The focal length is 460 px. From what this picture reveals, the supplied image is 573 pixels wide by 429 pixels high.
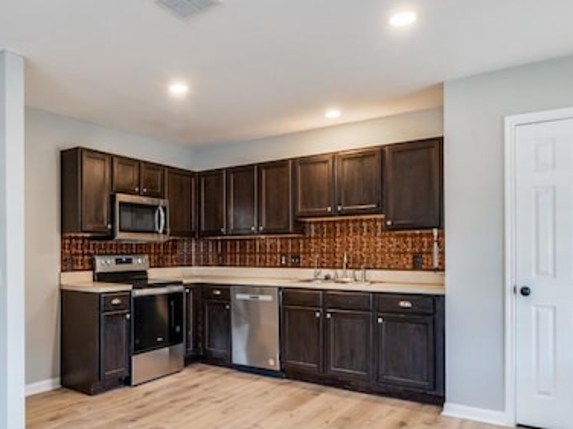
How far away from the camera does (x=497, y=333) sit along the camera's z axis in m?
3.53

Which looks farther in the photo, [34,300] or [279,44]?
[34,300]

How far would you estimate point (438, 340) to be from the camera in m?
3.80

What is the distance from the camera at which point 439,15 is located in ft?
9.26

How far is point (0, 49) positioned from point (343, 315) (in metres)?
3.38

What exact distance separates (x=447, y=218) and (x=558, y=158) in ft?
2.66

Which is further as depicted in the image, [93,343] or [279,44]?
[93,343]

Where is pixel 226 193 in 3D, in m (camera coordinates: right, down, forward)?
(-0.73, -0.23, 5.44)

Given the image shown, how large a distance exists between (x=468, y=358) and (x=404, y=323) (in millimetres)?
549

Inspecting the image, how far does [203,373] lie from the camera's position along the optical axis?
4.70 m

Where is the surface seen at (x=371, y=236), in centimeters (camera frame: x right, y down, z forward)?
(84, 24, 487)

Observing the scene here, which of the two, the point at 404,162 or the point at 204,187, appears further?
the point at 204,187

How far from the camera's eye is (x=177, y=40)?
9.64ft

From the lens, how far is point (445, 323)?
3741 millimetres

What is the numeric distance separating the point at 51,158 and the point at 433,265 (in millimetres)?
3760

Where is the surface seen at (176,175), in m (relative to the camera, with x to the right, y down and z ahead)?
(-1.31, -0.44, 5.38)

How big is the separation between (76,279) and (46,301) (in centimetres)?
40

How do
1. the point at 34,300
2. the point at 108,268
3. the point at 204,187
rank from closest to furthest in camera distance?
the point at 34,300
the point at 108,268
the point at 204,187

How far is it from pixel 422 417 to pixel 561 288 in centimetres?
135

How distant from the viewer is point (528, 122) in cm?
353

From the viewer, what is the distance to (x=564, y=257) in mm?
3363

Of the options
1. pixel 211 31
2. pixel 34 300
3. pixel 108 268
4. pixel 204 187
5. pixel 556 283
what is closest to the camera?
pixel 211 31

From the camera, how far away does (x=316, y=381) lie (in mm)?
4414
